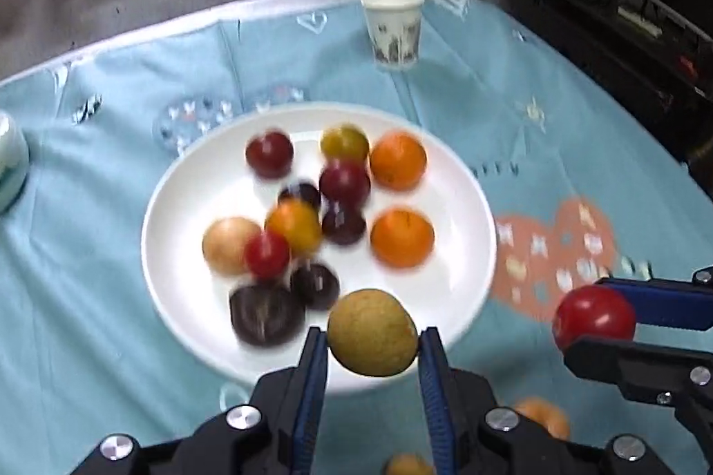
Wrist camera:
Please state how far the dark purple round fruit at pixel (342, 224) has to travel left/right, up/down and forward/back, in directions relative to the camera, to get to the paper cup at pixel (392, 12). right: 0.04m; up: 0.23m; forward: 0.12m
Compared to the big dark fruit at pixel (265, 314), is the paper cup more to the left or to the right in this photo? right
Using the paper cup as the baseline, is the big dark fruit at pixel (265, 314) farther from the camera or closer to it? closer
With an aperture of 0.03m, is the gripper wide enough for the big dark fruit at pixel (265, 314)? no
